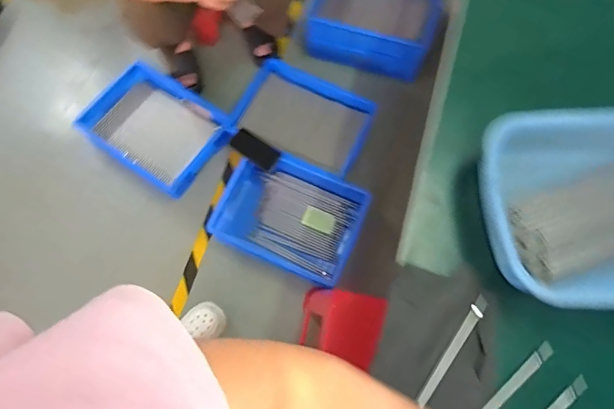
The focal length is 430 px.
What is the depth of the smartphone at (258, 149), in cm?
141.4
